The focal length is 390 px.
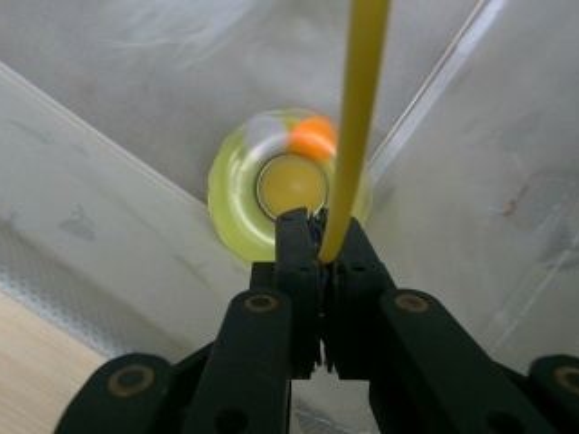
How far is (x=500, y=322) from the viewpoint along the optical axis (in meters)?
0.110

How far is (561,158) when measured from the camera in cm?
12.3

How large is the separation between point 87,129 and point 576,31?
0.256 meters

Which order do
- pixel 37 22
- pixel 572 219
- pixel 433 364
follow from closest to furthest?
pixel 433 364 → pixel 572 219 → pixel 37 22

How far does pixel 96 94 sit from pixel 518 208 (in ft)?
0.780

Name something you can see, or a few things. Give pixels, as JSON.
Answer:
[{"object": "thin yellow strap", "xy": [360, 89]}, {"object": "translucent yellow-green round toy", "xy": [239, 194]}]

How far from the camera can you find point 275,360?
0.059m

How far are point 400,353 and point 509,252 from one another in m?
0.077

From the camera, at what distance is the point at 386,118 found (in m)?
0.257

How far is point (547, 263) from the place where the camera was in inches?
4.16

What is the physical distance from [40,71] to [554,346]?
0.940ft

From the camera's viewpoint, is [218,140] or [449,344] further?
[218,140]

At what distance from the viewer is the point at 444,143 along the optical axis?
20.7 cm

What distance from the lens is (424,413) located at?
54 mm

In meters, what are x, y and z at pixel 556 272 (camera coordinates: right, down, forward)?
(0.068, 0.014, 0.102)

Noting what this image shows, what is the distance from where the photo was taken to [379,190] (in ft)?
0.822

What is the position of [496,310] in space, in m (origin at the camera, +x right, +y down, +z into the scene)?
(0.059, 0.027, 0.113)
